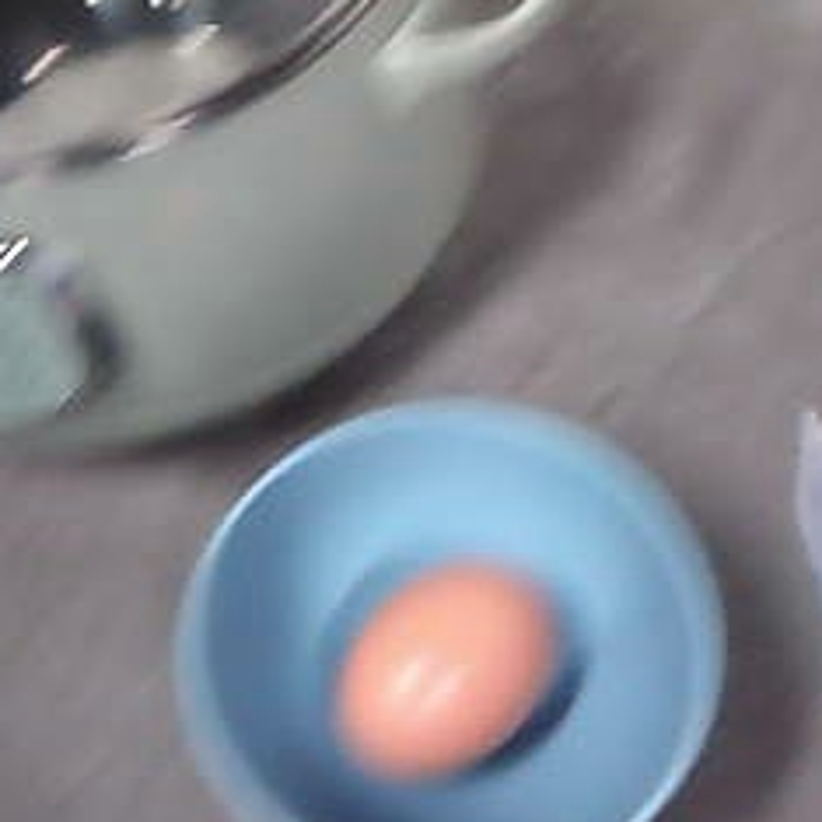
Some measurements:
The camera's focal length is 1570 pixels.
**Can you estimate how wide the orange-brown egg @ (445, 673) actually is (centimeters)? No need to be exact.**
Approximately 6cm

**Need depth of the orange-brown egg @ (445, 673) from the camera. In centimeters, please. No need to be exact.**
Approximately 37cm

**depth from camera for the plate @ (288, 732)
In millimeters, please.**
Approximately 383mm

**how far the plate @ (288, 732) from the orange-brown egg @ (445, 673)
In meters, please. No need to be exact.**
Approximately 0.04m

